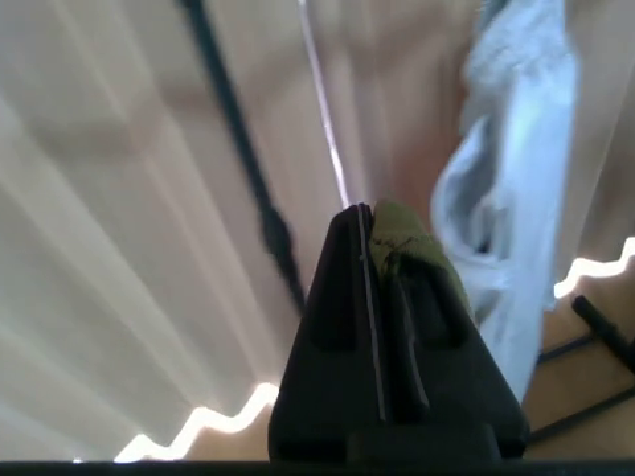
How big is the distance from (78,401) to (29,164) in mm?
521

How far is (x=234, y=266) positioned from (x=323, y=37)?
396 mm

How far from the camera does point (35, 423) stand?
2.780 ft

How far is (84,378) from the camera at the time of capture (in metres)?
0.81

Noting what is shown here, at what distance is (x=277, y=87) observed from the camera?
0.55 m

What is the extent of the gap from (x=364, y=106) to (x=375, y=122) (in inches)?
1.25

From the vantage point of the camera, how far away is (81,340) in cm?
75.6

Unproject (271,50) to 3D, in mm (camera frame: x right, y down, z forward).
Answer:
(-54, -225, 517)

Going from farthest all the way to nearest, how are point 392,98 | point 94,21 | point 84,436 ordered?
point 84,436 > point 392,98 > point 94,21

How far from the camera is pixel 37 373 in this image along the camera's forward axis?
765 mm

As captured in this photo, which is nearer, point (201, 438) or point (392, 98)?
point (392, 98)

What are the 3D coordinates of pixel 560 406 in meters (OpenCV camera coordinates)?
(0.578, 0.402, 0.984)

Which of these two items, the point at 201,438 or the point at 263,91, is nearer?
the point at 263,91

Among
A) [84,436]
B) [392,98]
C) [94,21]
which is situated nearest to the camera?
[94,21]

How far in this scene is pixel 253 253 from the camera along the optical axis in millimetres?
752

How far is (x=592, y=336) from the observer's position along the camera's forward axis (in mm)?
1066

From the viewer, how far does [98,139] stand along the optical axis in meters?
0.53

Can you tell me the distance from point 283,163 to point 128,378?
553mm

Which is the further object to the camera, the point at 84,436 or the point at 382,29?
the point at 84,436

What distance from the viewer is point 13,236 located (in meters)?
0.58

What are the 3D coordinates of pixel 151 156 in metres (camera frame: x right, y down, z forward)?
(-0.211, -0.104, 0.559)

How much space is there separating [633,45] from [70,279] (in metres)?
0.96

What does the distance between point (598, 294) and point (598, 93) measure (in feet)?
2.13
